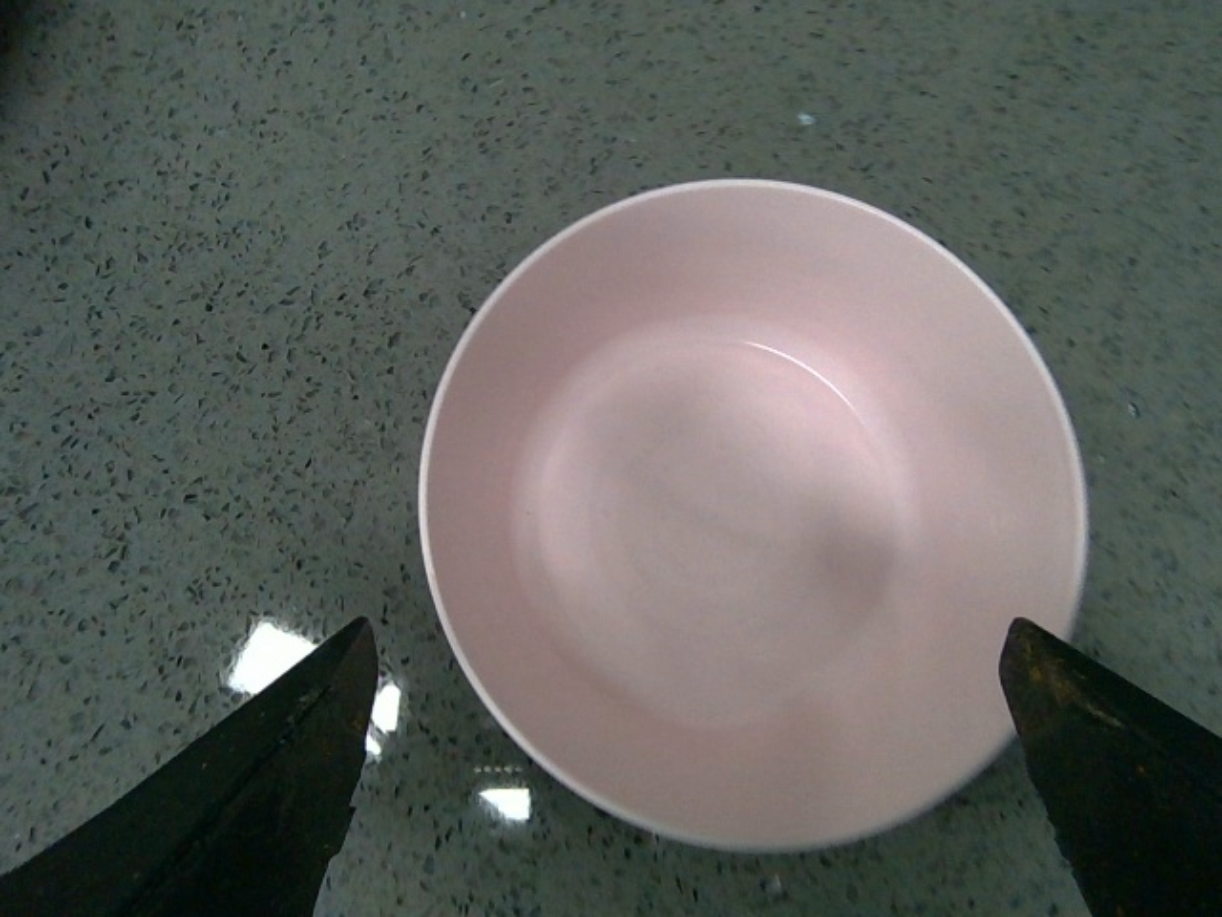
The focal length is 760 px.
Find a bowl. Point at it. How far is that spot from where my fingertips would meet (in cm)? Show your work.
Where the fingertips would meet: pixel (671, 638), depth ≈ 10.0 cm
Bowl: pixel (753, 491), depth ≈ 17.7 cm
Forward = object depth − fingertip depth = 17.7 − 10.0 = 7.7 cm
Right of the fingertips ≈ 2.5 cm
Down from the fingertips ≈ -1.7 cm
Straight-line distance = √(forward² + right² + down²) = √(7.7² + 2.5² + (-1.7)²) = 8.3 cm
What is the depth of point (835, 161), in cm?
19.7
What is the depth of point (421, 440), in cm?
17.7
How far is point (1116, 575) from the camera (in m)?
0.18
